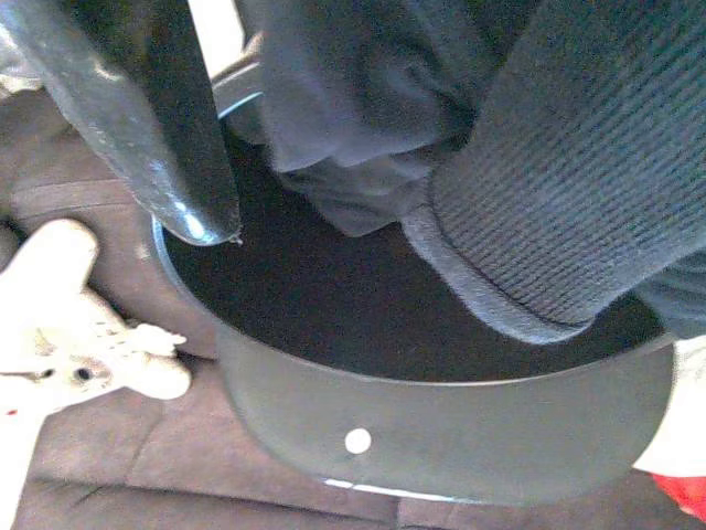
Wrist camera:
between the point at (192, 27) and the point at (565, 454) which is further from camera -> the point at (565, 454)
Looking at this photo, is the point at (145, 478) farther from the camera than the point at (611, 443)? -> yes
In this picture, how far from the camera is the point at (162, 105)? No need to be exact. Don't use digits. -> sixty-one millimetres
